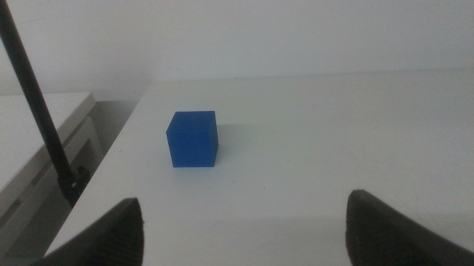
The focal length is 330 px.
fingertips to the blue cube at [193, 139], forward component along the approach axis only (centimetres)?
24.1 cm.
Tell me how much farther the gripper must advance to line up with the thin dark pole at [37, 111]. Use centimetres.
29.6 cm.
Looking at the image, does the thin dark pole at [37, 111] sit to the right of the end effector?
No.
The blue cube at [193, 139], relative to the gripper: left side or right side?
Left.
